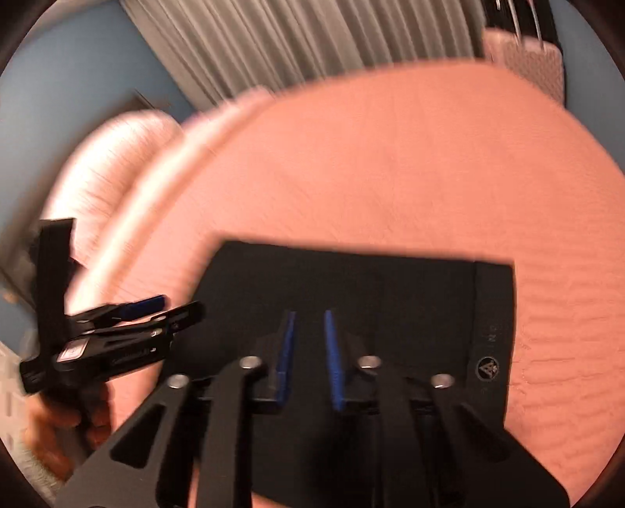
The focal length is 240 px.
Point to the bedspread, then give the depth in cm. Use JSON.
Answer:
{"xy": [390, 164], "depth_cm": 28.6}

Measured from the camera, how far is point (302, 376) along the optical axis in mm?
159

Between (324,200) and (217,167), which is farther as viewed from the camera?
(217,167)

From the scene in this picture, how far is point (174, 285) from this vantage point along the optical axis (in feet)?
0.98

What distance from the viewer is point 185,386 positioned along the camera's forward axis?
6.2 centimetres

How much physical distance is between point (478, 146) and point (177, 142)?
50.55 inches

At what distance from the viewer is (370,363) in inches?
3.03

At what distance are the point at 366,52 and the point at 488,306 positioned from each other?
63.22 inches

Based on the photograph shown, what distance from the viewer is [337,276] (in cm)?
20.7

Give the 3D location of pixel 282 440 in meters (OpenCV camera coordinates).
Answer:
(-0.021, 0.128, 0.129)

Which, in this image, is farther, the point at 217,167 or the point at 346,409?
the point at 217,167

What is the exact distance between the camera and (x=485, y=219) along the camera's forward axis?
182 mm

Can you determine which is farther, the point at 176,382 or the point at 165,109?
the point at 165,109

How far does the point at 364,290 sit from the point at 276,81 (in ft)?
5.93

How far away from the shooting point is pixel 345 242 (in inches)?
9.06

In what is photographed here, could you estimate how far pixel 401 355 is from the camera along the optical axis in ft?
0.47

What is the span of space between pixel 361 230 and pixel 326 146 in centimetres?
22.6

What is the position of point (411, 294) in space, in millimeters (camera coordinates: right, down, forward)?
(74, 29, 170)
